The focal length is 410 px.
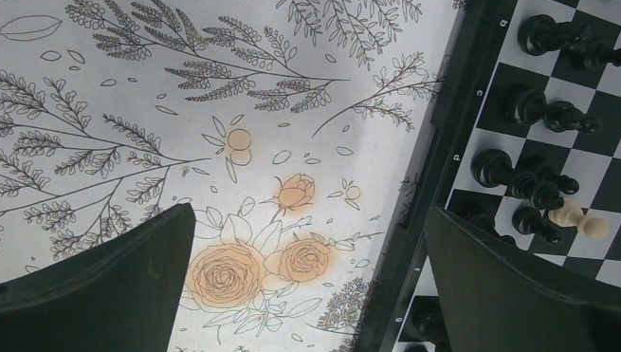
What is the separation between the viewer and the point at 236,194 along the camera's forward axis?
0.192 meters

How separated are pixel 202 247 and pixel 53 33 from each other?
0.356 ft

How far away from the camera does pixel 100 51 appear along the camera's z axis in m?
0.156

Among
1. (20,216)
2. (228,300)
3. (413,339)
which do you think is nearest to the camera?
(20,216)

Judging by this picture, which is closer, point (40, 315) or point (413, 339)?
point (40, 315)

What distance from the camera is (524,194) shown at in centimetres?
17.4

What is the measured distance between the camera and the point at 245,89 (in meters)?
0.175

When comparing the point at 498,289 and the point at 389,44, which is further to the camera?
the point at 389,44

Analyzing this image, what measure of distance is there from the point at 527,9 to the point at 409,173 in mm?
93

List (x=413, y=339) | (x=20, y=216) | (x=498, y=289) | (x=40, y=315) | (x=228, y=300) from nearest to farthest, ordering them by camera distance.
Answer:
1. (x=40, y=315)
2. (x=498, y=289)
3. (x=20, y=216)
4. (x=228, y=300)
5. (x=413, y=339)

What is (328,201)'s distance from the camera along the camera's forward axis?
20.6cm

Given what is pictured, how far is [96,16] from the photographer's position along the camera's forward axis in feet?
0.497

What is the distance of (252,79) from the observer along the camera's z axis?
0.174 meters

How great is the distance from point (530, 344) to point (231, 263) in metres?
0.151

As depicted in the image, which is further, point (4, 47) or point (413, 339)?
point (413, 339)

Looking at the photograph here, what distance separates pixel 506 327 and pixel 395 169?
5.00 inches

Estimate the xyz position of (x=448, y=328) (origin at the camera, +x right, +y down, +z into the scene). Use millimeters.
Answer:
(42, 47, 125)

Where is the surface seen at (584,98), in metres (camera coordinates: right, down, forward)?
(0.139, -0.039, 0.201)

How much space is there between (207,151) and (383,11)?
0.327 feet

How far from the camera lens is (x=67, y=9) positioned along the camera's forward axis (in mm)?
149

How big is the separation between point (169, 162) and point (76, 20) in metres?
0.065

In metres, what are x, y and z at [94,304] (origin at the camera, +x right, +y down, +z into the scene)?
(-0.043, 0.026, 0.083)

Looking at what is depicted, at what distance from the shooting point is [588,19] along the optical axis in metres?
0.186
